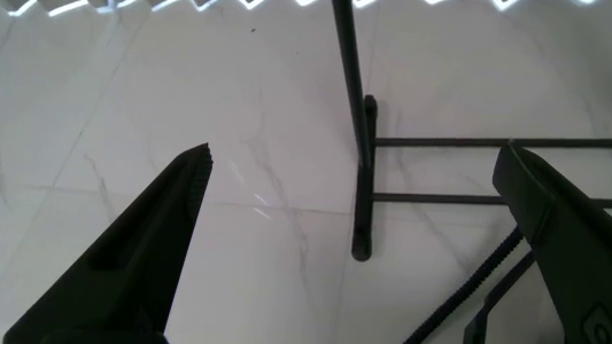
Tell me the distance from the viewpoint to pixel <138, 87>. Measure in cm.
I'd estimate 110.9 centimetres.
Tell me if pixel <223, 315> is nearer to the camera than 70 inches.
Yes.
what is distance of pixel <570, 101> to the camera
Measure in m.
I'd estimate 0.835 metres.
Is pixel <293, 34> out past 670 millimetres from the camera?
Yes.
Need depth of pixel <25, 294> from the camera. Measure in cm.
Somewhere near 87.0 centimetres.
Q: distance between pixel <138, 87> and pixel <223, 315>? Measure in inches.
28.1 inches
